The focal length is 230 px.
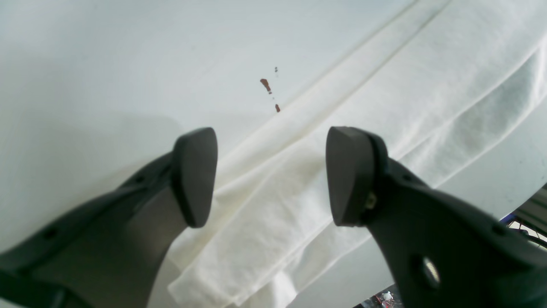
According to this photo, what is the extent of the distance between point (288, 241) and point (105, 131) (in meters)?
0.146

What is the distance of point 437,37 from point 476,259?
150 mm

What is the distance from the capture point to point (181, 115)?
14.9 centimetres

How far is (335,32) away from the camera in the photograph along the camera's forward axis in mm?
143

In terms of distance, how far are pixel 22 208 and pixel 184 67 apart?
0.504 feet

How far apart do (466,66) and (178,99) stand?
0.622 feet

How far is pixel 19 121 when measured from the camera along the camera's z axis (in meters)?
0.143

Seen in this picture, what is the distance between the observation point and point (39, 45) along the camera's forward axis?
132 mm

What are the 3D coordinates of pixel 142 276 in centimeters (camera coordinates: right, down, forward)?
(-4.2, 3.7, 7.1)

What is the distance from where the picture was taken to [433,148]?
0.172 m

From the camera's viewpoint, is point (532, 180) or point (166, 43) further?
point (532, 180)

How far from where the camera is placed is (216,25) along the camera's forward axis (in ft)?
0.446

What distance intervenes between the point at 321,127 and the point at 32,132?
0.186 m

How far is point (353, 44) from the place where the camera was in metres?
0.147

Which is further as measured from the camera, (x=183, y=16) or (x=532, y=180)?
(x=532, y=180)

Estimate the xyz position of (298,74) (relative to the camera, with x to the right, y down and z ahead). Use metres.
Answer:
(0.013, -0.052, 0.148)

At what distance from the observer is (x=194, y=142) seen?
93 mm

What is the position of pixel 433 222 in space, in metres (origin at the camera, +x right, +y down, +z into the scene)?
(0.042, 0.018, 0.062)

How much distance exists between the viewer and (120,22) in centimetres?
13.2

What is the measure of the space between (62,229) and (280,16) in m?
0.141
